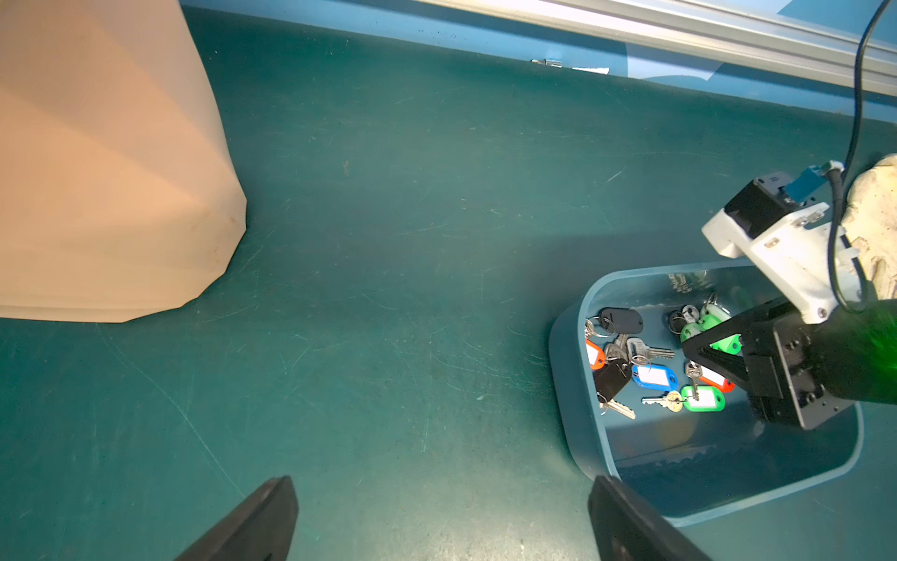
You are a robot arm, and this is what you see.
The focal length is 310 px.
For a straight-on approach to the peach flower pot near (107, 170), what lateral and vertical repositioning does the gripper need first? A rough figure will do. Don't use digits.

left twelve centimetres / up eight centimetres

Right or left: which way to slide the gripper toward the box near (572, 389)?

right

